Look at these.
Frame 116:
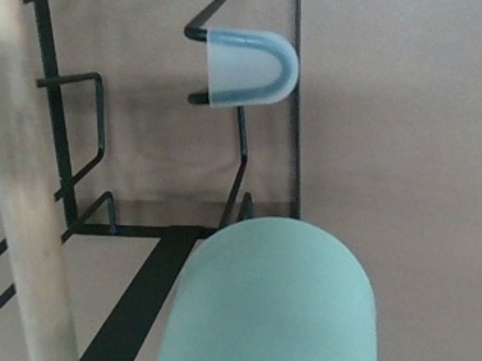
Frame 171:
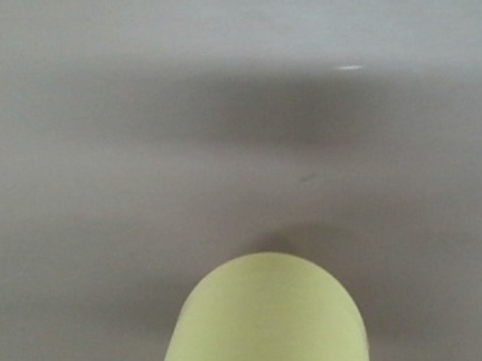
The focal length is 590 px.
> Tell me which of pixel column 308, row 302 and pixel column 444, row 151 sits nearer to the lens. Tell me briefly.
The closer one is pixel column 308, row 302.
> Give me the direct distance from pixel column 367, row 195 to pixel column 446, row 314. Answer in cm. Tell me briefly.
Straight line: 6.9 centimeters.
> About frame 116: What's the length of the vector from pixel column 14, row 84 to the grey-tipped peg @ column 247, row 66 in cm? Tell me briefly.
About 5.9 centimeters.
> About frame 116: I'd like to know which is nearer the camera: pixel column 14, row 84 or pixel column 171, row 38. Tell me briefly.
Pixel column 14, row 84 is closer.
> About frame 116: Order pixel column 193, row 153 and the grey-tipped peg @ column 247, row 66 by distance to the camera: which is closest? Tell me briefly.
The grey-tipped peg @ column 247, row 66 is closer to the camera.
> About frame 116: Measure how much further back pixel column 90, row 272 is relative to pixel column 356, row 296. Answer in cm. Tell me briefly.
About 19.5 centimeters further away.
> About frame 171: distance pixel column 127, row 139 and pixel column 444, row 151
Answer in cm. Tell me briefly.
14.0 centimeters or so.
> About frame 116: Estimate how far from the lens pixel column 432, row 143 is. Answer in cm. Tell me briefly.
The depth is 31.0 centimeters.
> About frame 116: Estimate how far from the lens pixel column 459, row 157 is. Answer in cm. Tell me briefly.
The depth is 31.0 centimeters.
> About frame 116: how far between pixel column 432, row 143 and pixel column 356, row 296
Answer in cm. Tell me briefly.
That's roughly 17.0 centimeters.
